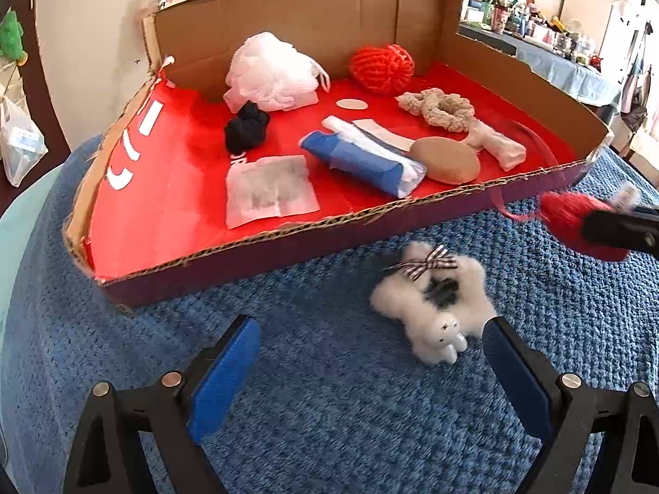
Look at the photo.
<question>With only the camera's flash lighting them and equally reflective surfaces, which should I tell someone will look dimmer, the white plush rabbit or the cream scrunchie at pixel (x=437, y=104)? Return JSON.</question>
<answer>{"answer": "the cream scrunchie"}</answer>
<question>If the image is covered over from the top downward, is the white plush rabbit hidden before the black scrunchie at pixel (x=247, y=126)? Return JSON.</question>
<answer>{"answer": "no"}</answer>
<question>If a crop mistakenly cut the tan sponge out of the photo, which half was kept, left or right? Return JSON.</question>
<answer>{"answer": "left"}</answer>
<question>In the camera image, which one lacks the other on its right side: the black scrunchie at pixel (x=247, y=126) or the cream scrunchie at pixel (x=437, y=104)? Return JSON.</question>
<answer>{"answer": "the cream scrunchie"}</answer>
<question>Sorting the image centre and the cream scrunchie at pixel (x=437, y=104) by x descending, which comes first, the object or the centre? Return JSON.</question>
<answer>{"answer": "the object"}</answer>
